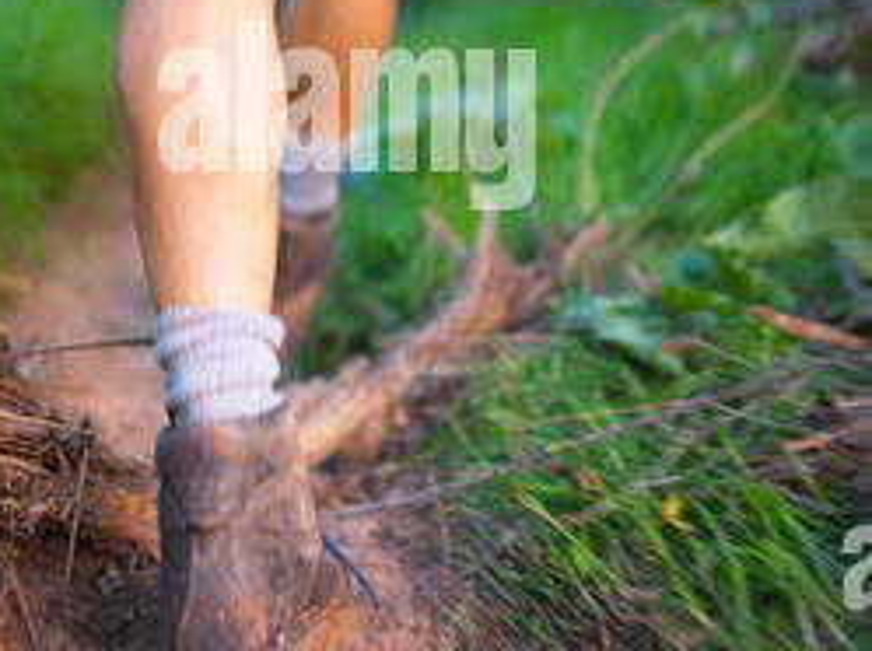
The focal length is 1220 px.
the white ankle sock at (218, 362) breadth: 7.6 centimetres
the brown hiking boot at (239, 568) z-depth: 71.9 centimetres
